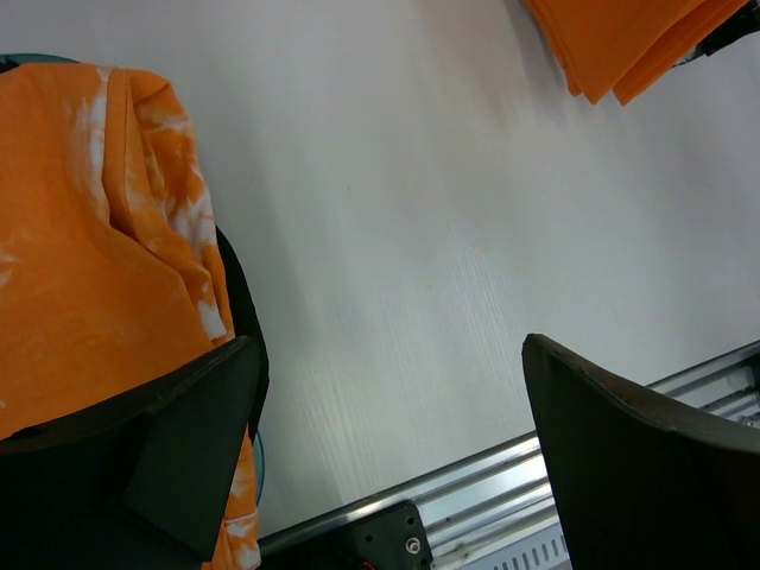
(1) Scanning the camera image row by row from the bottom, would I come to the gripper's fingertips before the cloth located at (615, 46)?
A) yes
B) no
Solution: A
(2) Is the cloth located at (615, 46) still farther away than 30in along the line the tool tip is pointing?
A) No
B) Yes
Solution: A
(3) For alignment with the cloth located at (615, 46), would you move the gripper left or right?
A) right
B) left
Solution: A
